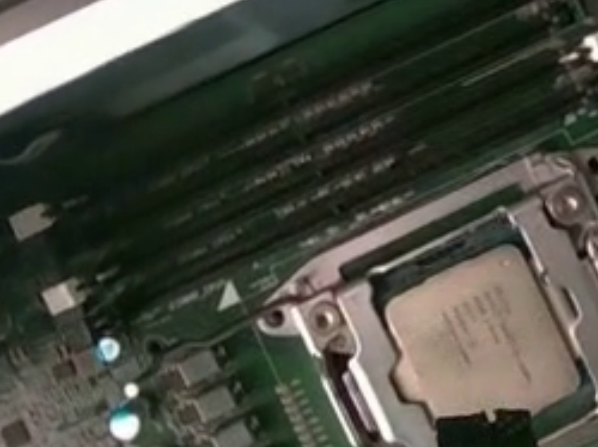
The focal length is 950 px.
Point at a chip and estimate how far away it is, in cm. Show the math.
Location: (479, 340)
Endpoints: (398, 382), (551, 314)
Apparent span = sqrt((551 - 398)^2 + (382 - 314)^2) = 167 px
True span: about 4.3 cm
Distance = focal length * true span / apparent span = 950 * 4.3 / 167 = 24.5 cm
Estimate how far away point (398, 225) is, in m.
0.249
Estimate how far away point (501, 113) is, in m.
0.248
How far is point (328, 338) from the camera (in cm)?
24.4
